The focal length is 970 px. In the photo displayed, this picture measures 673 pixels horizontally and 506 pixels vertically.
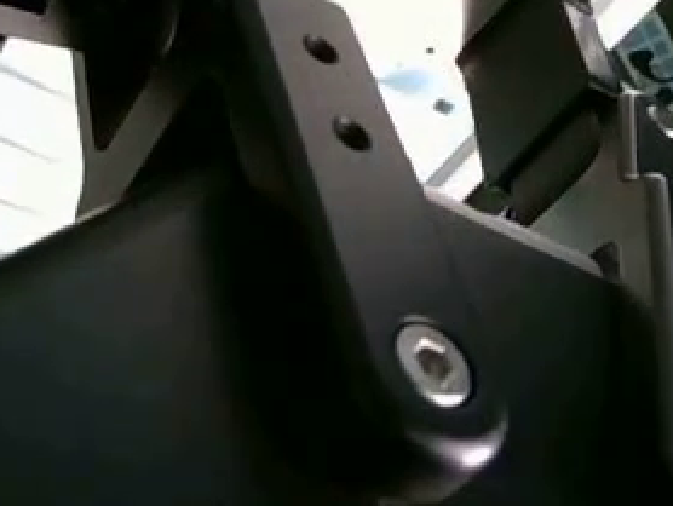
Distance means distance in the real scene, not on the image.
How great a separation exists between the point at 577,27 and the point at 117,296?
0.314 ft

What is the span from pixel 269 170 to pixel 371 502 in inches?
1.09

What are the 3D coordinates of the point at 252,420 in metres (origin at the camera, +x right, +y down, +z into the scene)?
(-0.006, 0.012, 0.071)

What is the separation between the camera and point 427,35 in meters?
0.160

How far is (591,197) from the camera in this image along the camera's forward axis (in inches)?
4.80

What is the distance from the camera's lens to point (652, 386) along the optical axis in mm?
88

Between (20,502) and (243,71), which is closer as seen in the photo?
(20,502)

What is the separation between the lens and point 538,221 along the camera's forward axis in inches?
5.30

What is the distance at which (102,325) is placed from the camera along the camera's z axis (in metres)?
0.069

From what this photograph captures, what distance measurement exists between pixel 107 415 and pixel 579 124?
3.62 inches

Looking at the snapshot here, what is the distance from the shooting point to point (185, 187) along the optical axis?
83mm

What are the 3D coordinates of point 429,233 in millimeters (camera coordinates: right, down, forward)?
(8, -2, 81)

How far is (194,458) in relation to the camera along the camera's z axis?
6.6 cm

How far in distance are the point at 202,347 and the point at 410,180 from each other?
25 mm

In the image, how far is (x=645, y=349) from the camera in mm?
92

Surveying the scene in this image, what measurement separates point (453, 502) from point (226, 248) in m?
0.026

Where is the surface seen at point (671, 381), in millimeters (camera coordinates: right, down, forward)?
(29, 11, 86)

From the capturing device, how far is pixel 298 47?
0.089 meters

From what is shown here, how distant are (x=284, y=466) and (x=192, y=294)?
15mm
